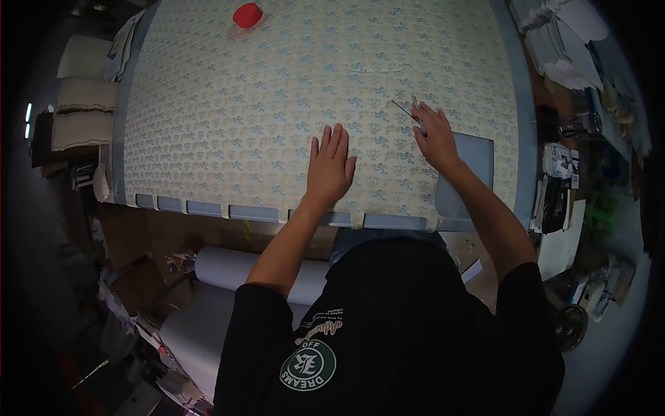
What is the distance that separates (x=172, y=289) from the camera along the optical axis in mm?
1663

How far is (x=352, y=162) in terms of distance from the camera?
0.48m

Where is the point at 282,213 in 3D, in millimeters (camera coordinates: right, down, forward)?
(-127, 21, 534)

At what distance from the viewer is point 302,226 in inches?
16.36

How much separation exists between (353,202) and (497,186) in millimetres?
398

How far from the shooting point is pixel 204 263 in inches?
55.60

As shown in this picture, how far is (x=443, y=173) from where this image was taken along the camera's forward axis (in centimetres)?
42.1

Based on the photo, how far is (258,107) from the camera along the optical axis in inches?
19.11

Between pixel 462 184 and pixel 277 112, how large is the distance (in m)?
0.46

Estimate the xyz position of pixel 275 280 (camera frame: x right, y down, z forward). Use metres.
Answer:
(-0.102, 0.133, 0.352)

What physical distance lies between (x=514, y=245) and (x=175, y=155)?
3.018ft

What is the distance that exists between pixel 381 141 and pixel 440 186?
18.5 centimetres

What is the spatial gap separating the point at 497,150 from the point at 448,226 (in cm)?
25.2

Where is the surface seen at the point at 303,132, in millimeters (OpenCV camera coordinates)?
(-69, -174, 484)

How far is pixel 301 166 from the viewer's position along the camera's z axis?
50.7 centimetres

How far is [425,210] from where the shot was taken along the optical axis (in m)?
0.49

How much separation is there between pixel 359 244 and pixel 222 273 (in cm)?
138.4

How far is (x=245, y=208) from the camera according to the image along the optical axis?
1.840ft
